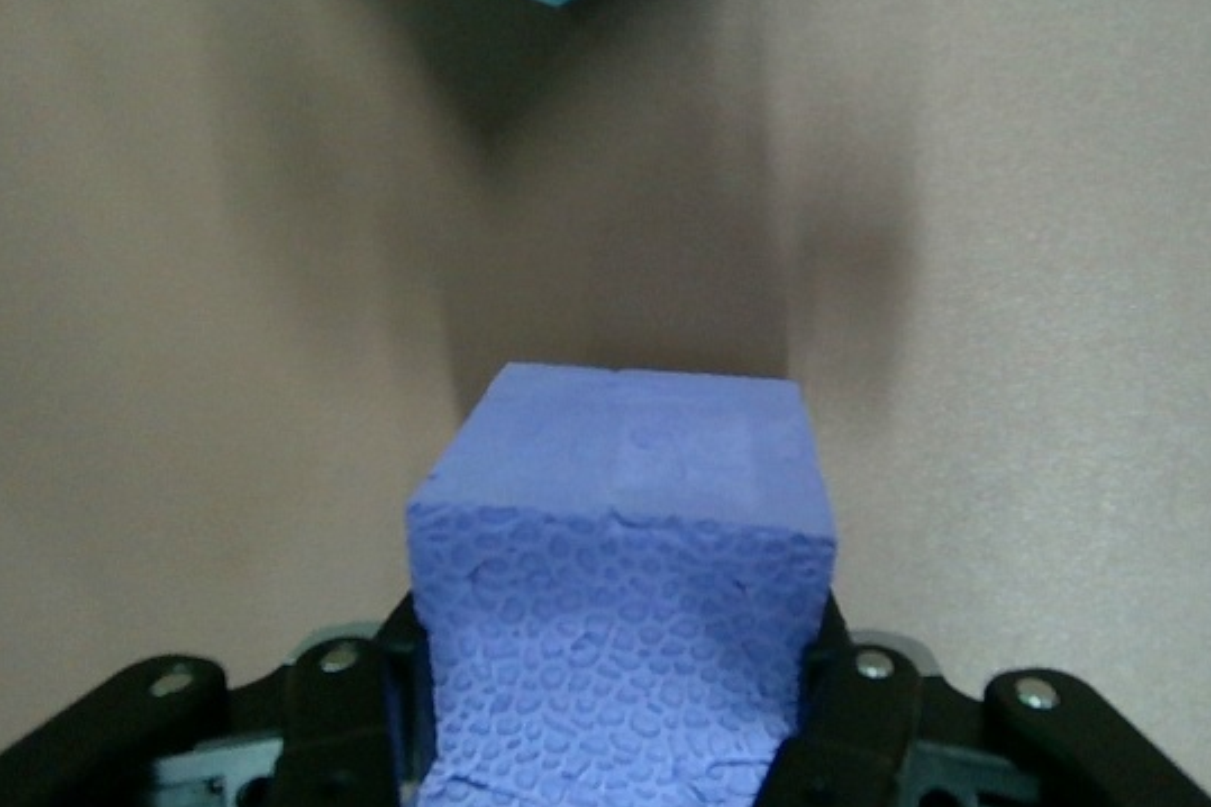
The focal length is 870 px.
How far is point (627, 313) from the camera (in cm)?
18.1
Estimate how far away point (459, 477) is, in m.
0.123
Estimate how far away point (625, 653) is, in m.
0.121
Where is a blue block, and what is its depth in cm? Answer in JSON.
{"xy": [621, 531], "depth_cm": 11.5}
